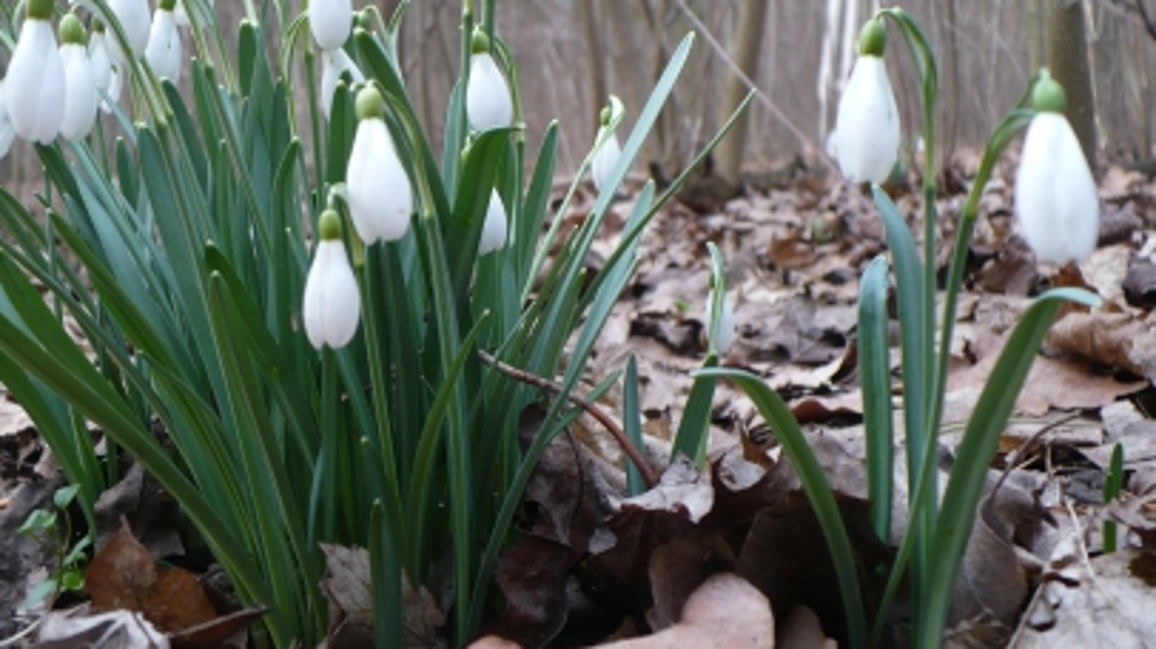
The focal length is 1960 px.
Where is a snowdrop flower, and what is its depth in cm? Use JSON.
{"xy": [1054, 183], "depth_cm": 31.0}
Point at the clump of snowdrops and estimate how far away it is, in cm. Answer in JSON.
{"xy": [929, 340], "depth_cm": 35.3}
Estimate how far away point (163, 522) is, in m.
0.460
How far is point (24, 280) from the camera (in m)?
0.399
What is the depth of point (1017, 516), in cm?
41.6
